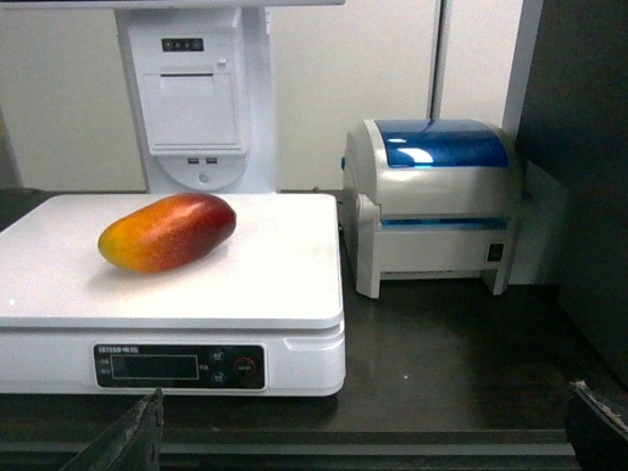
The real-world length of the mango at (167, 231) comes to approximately 11.3 cm.
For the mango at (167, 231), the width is 5.6 cm.
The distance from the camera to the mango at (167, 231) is 40.2 cm.
